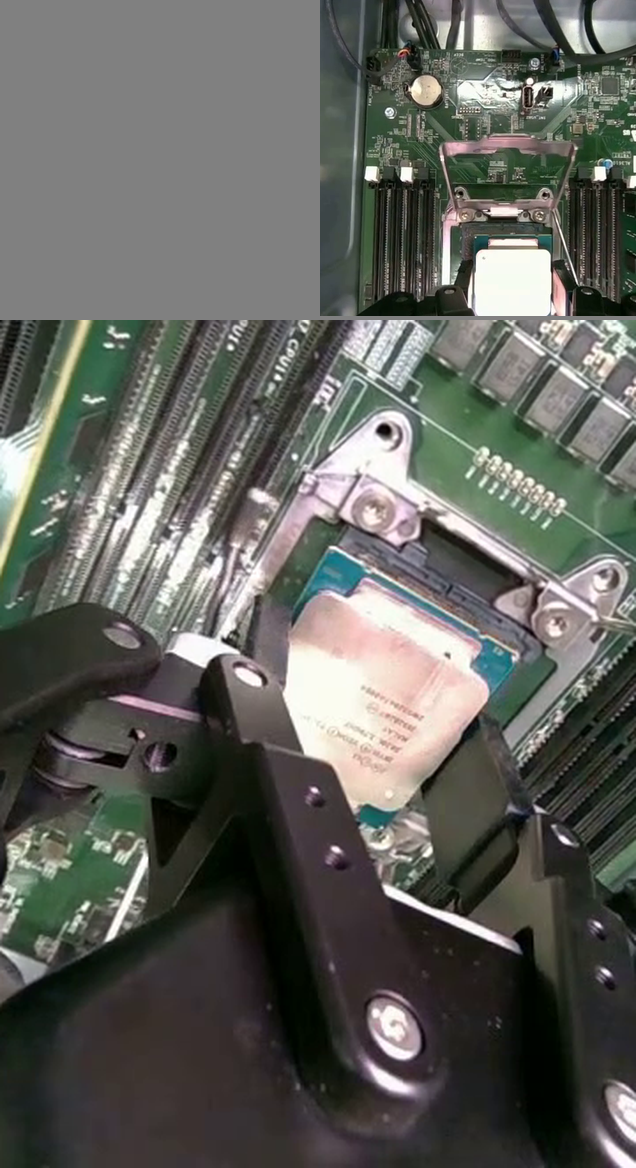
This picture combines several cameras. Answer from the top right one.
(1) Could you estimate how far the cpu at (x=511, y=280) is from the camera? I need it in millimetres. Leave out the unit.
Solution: 146
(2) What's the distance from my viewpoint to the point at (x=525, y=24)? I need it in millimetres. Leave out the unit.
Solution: 193
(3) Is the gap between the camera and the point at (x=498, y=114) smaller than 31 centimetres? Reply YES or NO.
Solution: YES
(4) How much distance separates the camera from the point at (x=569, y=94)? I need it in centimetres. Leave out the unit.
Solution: 17.4
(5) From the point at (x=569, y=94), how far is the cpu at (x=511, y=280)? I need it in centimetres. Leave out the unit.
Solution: 12.4
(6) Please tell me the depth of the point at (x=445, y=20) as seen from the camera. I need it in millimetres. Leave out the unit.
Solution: 200
